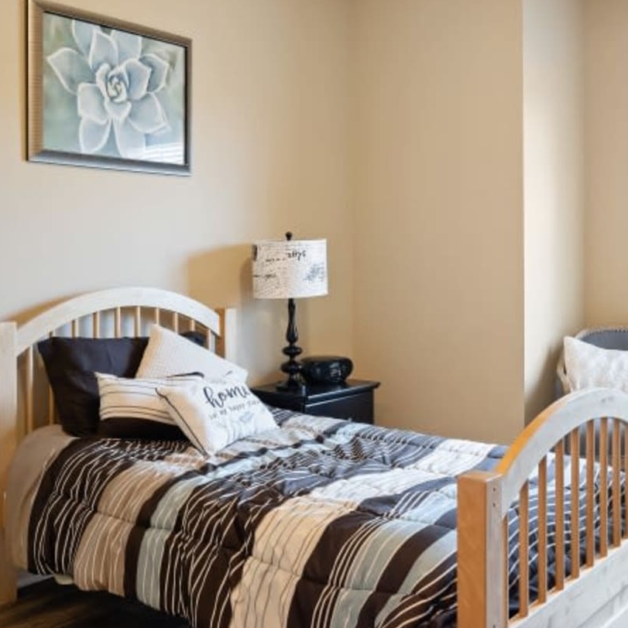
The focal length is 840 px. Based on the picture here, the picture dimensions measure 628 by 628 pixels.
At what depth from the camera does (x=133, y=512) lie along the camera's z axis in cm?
240

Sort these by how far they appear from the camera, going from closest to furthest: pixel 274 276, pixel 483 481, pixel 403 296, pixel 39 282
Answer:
pixel 483 481
pixel 39 282
pixel 274 276
pixel 403 296

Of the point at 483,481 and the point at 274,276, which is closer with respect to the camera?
the point at 483,481

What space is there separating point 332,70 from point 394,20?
39 cm

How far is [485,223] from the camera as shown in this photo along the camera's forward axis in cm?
399

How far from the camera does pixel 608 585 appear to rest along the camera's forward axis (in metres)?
2.19

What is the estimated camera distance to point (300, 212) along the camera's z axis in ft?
13.6

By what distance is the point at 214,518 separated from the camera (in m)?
2.22

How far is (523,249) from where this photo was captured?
12.7ft

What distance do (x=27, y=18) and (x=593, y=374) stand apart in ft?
9.37

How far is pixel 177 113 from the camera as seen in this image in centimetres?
349

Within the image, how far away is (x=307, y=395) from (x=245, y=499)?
4.61 feet

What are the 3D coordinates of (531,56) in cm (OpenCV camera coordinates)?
(101, -120, 390)

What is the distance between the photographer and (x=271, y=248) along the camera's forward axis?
3.63m

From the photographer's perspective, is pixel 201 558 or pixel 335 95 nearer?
pixel 201 558

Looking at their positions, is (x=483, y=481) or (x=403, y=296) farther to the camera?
(x=403, y=296)

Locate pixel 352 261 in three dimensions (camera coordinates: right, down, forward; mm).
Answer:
(207, -282, 4487)

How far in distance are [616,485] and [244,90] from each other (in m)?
2.42

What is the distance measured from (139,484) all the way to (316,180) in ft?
7.23

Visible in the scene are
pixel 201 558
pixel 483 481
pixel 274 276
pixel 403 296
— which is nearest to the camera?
pixel 483 481

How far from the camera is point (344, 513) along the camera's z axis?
2096mm

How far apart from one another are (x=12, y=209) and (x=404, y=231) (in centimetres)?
201

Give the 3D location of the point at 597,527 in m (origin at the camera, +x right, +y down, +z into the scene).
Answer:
(0.76, 0.57, 2.24)
